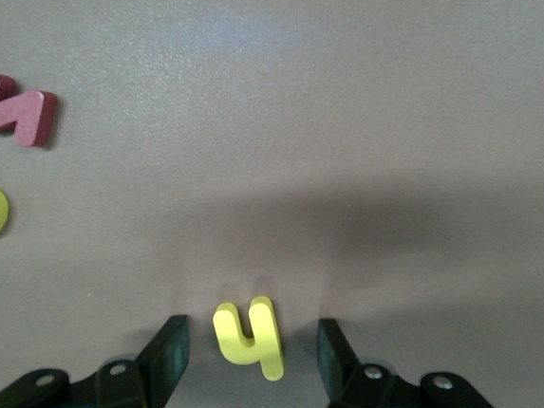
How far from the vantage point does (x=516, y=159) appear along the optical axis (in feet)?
0.448

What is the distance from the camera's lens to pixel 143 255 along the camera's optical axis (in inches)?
5.93

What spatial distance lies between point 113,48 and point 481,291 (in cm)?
17.3

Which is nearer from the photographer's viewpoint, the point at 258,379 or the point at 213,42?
the point at 213,42

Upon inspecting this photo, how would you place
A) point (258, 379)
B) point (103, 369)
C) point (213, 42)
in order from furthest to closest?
point (258, 379), point (213, 42), point (103, 369)

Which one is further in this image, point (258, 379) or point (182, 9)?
point (258, 379)

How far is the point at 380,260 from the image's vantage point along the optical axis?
0.477ft

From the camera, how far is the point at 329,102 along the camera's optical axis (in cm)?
13.7

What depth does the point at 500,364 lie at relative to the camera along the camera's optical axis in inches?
5.89

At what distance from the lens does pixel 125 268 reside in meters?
0.152

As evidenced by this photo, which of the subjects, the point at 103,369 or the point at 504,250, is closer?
the point at 103,369

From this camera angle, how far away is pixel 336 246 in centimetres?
14.6

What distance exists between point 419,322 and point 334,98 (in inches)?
3.78

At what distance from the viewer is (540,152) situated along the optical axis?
135 millimetres

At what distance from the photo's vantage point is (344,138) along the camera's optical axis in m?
0.139

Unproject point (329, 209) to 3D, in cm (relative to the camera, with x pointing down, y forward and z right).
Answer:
(0.2, 14.3, 2.3)

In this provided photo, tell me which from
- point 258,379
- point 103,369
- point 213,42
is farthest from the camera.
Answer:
point 258,379

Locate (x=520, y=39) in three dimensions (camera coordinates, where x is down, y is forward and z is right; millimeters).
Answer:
(-60, 130, 90)

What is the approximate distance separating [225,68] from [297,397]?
0.138 meters

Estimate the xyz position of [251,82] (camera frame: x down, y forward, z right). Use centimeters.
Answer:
(-4.6, 13.8, -0.8)

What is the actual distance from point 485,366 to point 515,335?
0.018 meters

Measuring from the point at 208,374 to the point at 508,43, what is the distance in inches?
6.92

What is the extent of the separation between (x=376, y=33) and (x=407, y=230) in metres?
0.075
